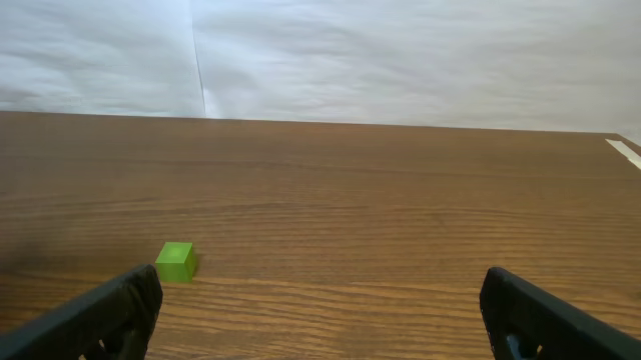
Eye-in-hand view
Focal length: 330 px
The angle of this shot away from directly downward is 57 degrees.
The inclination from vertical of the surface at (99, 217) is 90 degrees.
